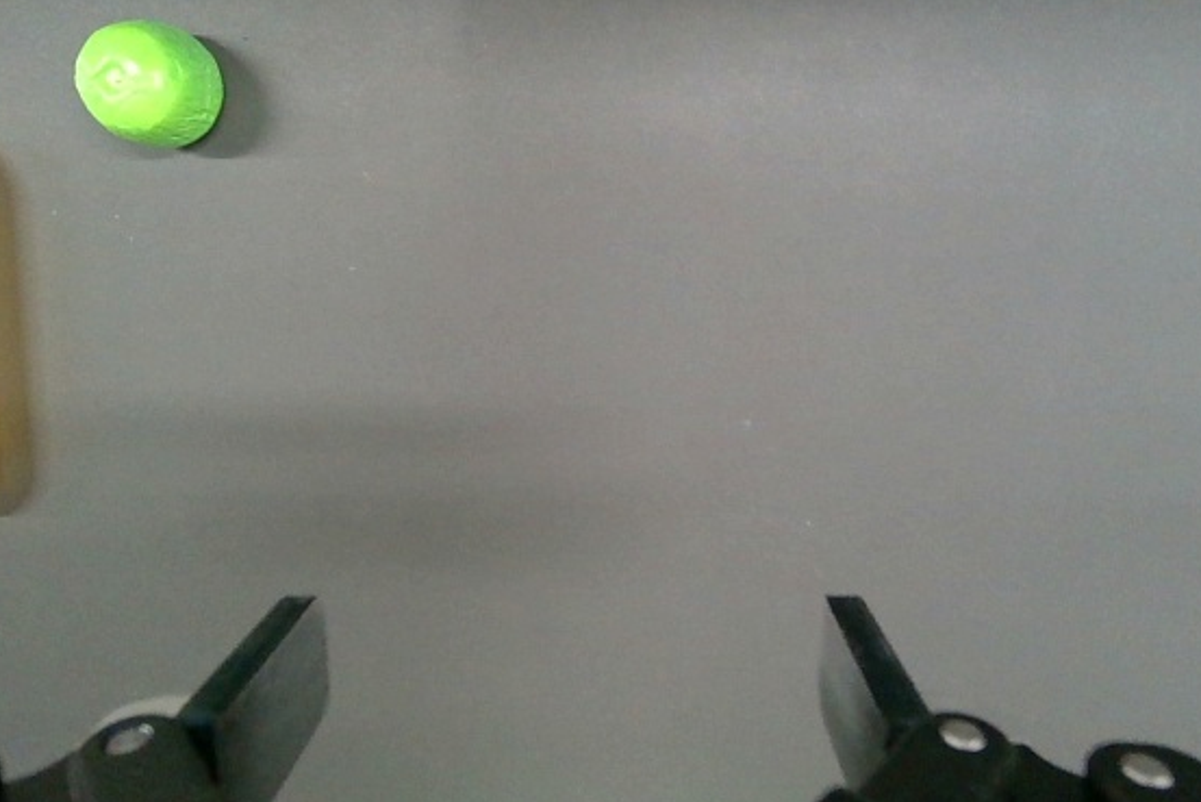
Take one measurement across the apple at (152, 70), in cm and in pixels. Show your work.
Actual size ≈ 7.4 cm
Opposite edges: (135, 142), (164, 24)
Size in pixels = √((164 − 135)² + (142 − 24)²) = 122 px
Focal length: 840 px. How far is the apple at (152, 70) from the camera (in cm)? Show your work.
Distance = focal length × actual size / size in pixels = 840 × 7.4 / 122 = 51.0 cm
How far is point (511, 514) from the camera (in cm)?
60.1
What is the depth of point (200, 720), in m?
0.114
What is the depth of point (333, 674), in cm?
62.3
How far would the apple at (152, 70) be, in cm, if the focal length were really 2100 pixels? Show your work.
Distance = focal length × actual size / size in pixels = 2100 × 7.4 / 122 = 127.4 cm
